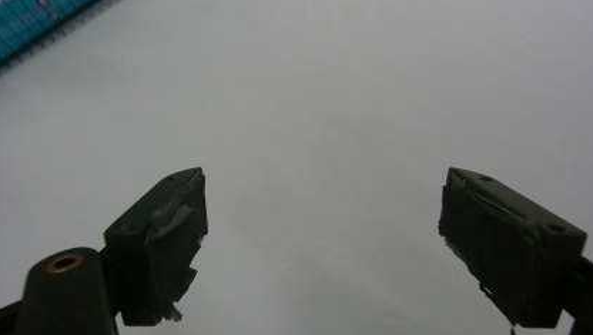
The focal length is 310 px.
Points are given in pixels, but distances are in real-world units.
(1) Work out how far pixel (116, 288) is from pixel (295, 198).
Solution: 13.8 cm.
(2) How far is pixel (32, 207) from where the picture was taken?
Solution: 22.3 cm.
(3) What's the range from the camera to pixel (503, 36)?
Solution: 25.9 cm.
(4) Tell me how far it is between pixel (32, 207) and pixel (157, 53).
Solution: 17.5 cm.
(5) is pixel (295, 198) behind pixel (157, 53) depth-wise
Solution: No.
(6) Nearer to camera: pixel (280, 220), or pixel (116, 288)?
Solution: Pixel (116, 288).
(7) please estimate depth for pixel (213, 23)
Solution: 32.6 cm.
